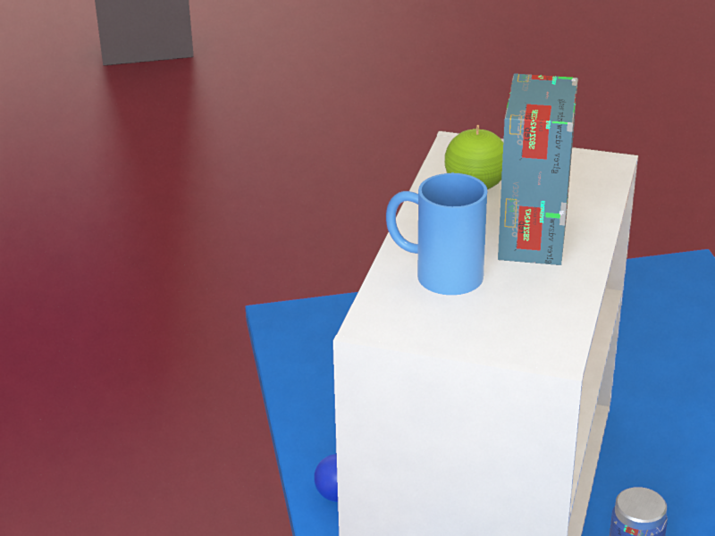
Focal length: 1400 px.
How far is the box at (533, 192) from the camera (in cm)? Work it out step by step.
Physical span ≈ 18.7 cm
Edges: (528, 261), (543, 76)
Span in pixels = √((543 − 528)² + (261 − 76)²) = 186 px
Depth = focal length × physical span / span in pixels = 1400 × 18.7 / 186 = 140.8 cm
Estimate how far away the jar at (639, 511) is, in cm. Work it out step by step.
Physical span ≈ 5.7 cm
Edges: (612, 511), (666, 511)
Span in pixels = 666 − 612 = 54 px
Depth = focal length × physical span / span in pixels = 1400 × 5.7 / 54 = 147.8 cm
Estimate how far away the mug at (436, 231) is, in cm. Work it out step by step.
Physical span ≈ 11.5 cm
Edges: (436, 175), (436, 292)
Span in pixels = 292 − 175 = 117 px
Depth = focal length × physical span / span in pixels = 1400 × 11.5 / 117 = 137.6 cm
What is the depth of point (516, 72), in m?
4.575
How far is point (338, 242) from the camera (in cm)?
373.9
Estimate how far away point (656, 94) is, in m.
4.432
